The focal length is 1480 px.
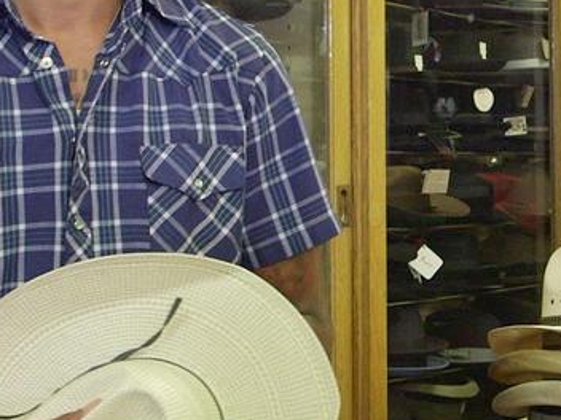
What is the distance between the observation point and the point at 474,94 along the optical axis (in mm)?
4127

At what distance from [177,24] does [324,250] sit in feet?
4.59

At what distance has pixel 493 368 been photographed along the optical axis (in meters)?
2.77

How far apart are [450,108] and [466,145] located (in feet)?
0.41

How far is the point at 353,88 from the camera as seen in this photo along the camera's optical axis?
11.1 ft

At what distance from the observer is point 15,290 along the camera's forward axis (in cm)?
169

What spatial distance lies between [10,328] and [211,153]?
372 millimetres

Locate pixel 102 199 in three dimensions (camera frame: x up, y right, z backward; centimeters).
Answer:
(1, -22, -187)

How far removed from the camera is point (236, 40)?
2.01m

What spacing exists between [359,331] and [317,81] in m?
0.58

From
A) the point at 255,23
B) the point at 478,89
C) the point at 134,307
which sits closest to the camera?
the point at 134,307

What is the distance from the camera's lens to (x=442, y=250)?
157 inches

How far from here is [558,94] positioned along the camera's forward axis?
429 centimetres

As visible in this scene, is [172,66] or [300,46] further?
[300,46]

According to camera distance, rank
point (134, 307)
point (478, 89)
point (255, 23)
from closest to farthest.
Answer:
1. point (134, 307)
2. point (255, 23)
3. point (478, 89)

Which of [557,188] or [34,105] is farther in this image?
[557,188]

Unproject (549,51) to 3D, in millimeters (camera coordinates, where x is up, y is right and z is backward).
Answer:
(469, 795, -4326)

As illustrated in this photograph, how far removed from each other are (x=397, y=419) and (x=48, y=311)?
2198 mm

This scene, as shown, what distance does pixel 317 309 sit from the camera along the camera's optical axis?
209 centimetres

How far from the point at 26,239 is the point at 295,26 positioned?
65.4 inches

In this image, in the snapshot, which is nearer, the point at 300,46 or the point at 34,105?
the point at 34,105

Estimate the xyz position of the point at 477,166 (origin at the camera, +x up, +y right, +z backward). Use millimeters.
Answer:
(122, 552, -4126)

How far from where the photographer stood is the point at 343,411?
133 inches
